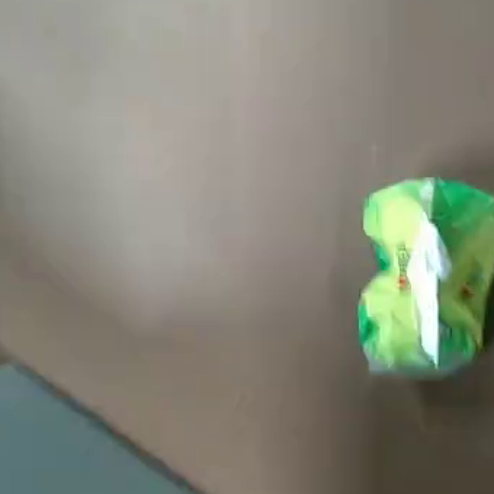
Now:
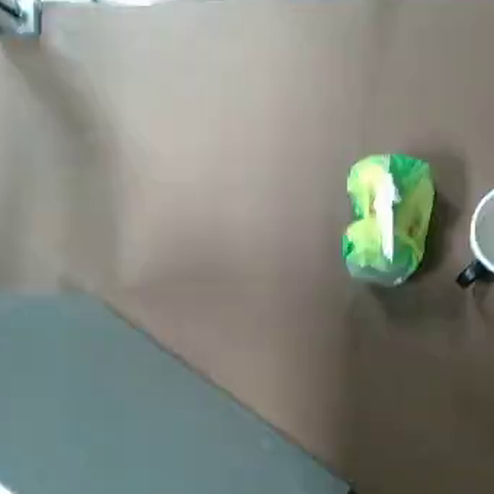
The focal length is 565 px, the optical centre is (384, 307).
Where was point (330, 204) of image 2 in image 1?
[339, 243]
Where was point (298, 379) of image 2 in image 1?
[304, 490]
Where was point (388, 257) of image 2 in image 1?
[431, 353]
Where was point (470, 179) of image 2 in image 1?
out of view
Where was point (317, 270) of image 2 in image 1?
[324, 342]
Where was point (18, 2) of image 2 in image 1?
out of view
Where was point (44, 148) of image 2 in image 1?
out of view
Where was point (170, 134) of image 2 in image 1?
[99, 136]
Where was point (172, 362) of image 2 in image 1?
[128, 471]
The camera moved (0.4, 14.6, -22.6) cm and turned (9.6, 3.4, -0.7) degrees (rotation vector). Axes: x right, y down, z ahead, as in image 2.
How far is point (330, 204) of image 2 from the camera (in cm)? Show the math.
Match in image 1: (339, 243)
Lens distortion: small
Corrected for the turn = (339, 243) rotated by (-9.6, -3.4, 0.7) degrees = (306, 337)
Shift in y = 337 - 204 = 133 px
Pixels from centre = 337 - 307 = 30 px
Depth = (focal length × move down - pixels from centre × move ahead) / shift = (565 × 14.6 - 30 × (-22.6)) / 133 = (8249 - (-678)) / 133 = 8927 / 133 = 67.1 cm
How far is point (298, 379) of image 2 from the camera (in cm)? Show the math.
Match in image 1: (304, 490)
Lens distortion: small
Corrected for the turn = (304, 490) rotated by (-9.6, -3.4, 0.7) degrees = (259, 603)
Shift in y = 603 - 379 = 224 px
Pixels from centre = 603 - 307 = 296 px
Depth = (focal length × move down - pixels from centre × move ahead) / shift = (565 × 14.6 - 296 × (-22.6)) / 224 = (8249 - (-6689.6)) / 224 = 14938.6 / 224 = 66.7 cm
